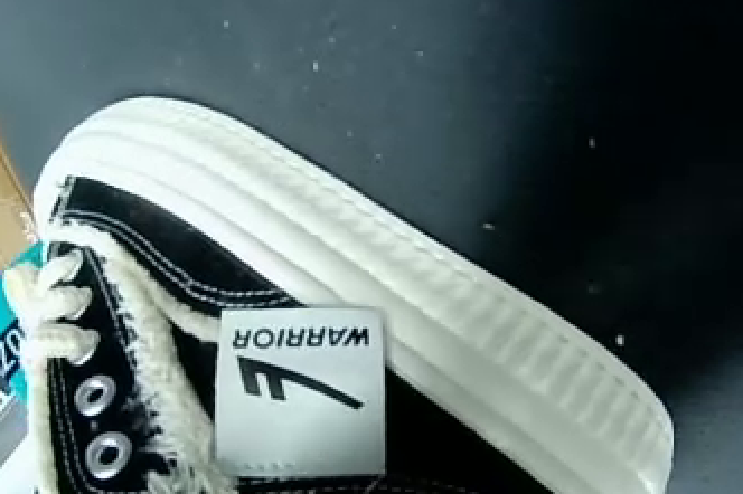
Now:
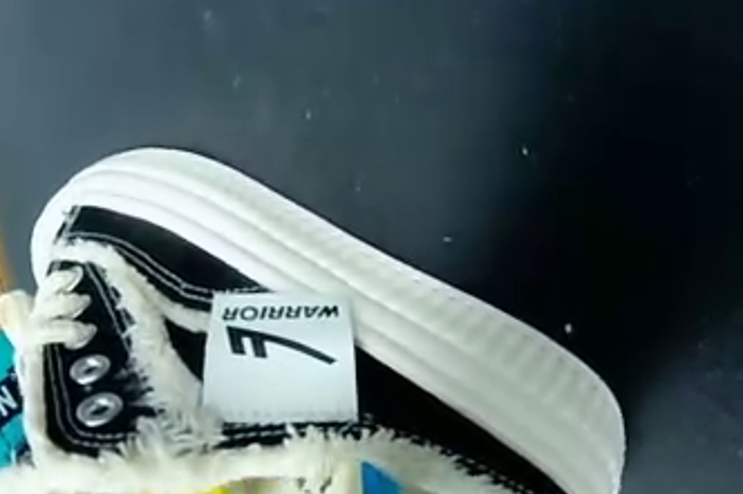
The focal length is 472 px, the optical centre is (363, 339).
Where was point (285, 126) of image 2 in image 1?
[292, 80]
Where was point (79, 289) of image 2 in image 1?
[79, 280]
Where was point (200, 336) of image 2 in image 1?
[210, 350]
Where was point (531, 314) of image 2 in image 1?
[579, 313]
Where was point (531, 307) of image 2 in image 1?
[580, 306]
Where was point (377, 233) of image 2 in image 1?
[407, 206]
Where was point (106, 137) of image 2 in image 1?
[98, 82]
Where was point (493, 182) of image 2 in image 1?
[547, 172]
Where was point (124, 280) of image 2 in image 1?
[124, 277]
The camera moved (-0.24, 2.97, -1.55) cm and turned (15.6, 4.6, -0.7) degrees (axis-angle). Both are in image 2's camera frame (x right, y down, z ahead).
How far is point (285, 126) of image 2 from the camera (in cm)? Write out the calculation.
Same point in image 1: (292, 80)
Lens distortion: too large to triangulate
Depth by eye ≈ 13.0 cm
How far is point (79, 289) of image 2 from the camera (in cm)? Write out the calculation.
Same point in image 1: (79, 280)
Lens distortion: too large to triangulate
Depth by eye ≈ 13.4 cm
